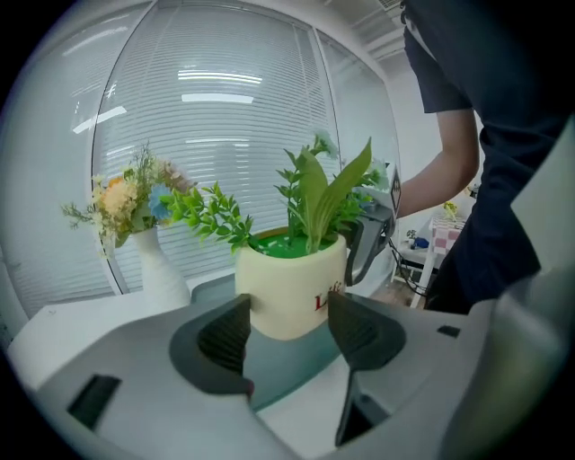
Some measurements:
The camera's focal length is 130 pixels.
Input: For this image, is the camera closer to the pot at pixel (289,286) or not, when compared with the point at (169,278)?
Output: Yes
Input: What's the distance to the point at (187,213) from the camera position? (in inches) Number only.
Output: 3.4
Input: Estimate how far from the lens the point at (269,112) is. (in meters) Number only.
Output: 0.413
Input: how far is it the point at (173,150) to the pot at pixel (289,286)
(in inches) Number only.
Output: 19.3
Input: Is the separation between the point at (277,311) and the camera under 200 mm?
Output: Yes
